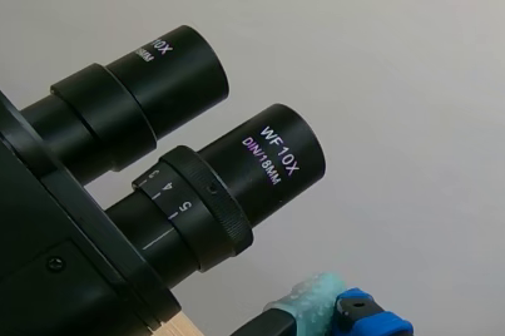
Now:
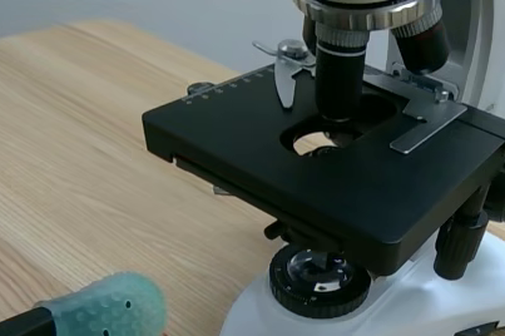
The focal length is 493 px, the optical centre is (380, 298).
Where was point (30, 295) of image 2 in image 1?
out of view
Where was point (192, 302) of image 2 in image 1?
out of view
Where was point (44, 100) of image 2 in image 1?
out of view
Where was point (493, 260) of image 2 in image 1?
out of view
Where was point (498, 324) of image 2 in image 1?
out of view
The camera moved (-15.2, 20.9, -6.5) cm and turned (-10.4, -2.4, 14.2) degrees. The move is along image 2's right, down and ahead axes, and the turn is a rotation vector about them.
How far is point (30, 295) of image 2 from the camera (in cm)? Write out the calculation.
In image 1: out of view, so can't triangulate
Estimated depth ≈ 37.1 cm
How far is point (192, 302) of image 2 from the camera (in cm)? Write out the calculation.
In image 1: out of view, so can't triangulate
Estimated depth ≈ 38.9 cm
